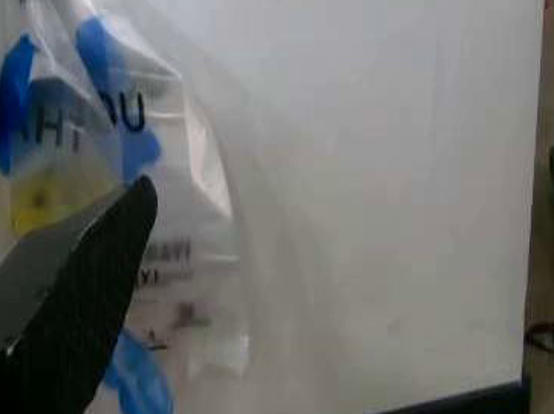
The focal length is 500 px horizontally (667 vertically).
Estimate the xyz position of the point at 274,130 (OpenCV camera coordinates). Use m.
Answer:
(-0.002, -0.061, 0.532)

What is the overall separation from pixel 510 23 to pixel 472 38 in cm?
4.3

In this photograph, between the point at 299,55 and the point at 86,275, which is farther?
the point at 299,55

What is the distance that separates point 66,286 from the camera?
0.085 meters

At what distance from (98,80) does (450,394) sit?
52.7 cm

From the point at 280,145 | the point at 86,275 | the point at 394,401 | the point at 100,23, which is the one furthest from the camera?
the point at 394,401

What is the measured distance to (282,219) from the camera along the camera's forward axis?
565 millimetres

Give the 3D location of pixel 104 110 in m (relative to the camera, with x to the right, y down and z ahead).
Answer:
(-0.156, -0.066, 0.461)

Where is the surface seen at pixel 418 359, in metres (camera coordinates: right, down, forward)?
(0.185, 0.150, 0.642)

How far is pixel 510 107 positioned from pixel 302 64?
9.44 inches

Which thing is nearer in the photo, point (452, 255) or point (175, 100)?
point (175, 100)

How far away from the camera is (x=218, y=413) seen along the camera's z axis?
646mm

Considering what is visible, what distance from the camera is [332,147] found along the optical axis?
542 mm

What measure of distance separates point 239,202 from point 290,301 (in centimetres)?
11.5

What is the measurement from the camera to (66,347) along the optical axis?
85 mm

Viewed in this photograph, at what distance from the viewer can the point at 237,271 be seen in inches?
20.21

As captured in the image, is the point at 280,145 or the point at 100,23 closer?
the point at 100,23

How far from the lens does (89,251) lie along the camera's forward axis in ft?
0.305

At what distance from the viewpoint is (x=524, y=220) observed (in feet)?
1.937

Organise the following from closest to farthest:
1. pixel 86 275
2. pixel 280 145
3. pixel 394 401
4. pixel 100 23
pixel 86 275, pixel 100 23, pixel 280 145, pixel 394 401

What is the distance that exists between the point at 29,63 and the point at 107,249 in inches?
16.09

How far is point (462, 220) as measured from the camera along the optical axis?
582 millimetres

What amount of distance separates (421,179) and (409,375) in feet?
0.684
